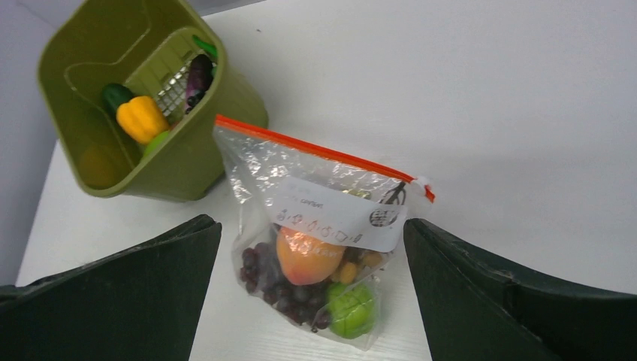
**Measure the straight-line distance from the white slider at (419, 184) to the green fruit at (351, 310).**
around 0.177 m

**Measure the straight-line distance from the point at (499, 216) to the orange fruit at (308, 256).**
around 0.251 m

**Measure the straight-line distance from the point at (252, 319) to the point at (107, 302).**
around 0.451 m

**Measure the straight-line distance from the point at (151, 113) to the point at (438, 276).**
around 0.580 m

